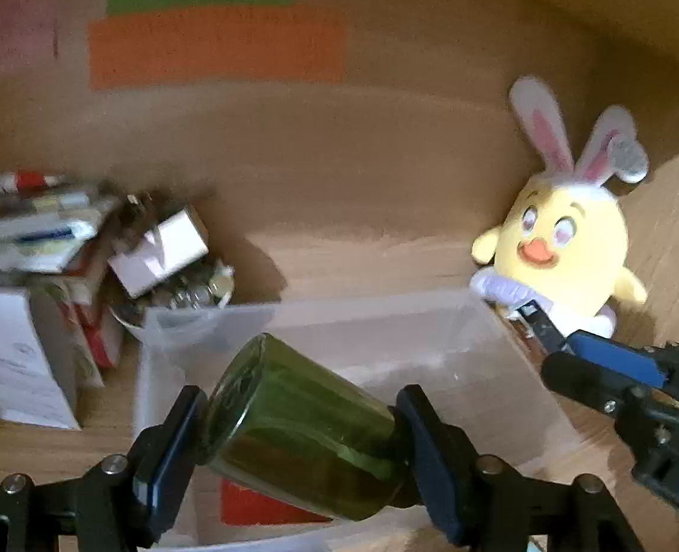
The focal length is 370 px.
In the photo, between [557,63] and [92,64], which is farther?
[557,63]

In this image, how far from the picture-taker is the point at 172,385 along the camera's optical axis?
24.2cm

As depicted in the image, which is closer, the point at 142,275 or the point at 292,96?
the point at 142,275

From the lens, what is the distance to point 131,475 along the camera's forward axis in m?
0.064

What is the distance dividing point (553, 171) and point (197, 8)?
0.371 metres

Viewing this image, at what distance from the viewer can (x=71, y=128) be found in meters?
0.228

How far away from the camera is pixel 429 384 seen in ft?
1.008

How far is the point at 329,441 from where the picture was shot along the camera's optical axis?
0.292ft

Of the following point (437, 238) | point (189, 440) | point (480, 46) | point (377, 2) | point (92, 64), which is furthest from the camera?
point (437, 238)

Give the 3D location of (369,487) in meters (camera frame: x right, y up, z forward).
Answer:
(0.010, -0.060, 0.092)

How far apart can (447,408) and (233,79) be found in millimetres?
322

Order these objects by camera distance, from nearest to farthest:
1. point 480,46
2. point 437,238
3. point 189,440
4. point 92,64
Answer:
point 189,440
point 92,64
point 480,46
point 437,238

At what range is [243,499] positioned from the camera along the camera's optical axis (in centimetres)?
15.2

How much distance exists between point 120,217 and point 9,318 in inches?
5.49

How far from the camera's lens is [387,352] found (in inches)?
12.57

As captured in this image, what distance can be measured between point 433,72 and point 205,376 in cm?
33.4

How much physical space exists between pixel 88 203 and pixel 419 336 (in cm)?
29.5

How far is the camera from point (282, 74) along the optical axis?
10.50 inches

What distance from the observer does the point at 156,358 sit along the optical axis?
210 millimetres

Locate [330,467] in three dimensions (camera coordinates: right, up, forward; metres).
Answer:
(-0.002, -0.051, 0.088)

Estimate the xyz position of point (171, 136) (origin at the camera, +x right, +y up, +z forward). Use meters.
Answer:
(-0.137, 0.119, 0.267)

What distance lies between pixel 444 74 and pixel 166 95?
247mm

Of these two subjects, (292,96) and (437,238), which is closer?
(292,96)
